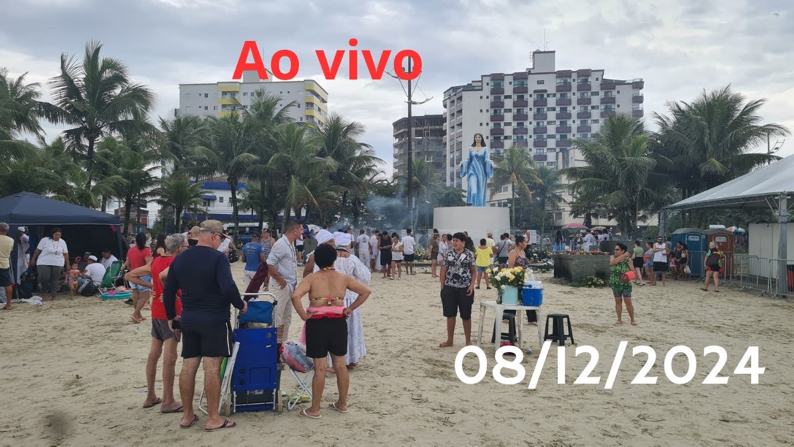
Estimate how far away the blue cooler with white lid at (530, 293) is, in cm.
774.6
